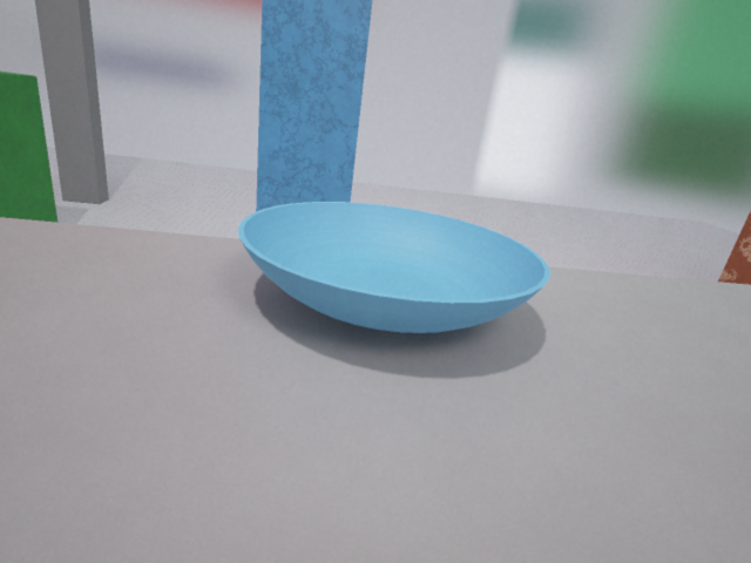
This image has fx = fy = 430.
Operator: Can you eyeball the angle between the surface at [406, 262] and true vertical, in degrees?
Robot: 62 degrees.
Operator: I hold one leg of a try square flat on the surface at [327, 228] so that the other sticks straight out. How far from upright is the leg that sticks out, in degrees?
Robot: 47 degrees.
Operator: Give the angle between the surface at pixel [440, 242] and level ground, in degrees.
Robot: 47 degrees.
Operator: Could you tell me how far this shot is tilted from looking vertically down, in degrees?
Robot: 68 degrees.
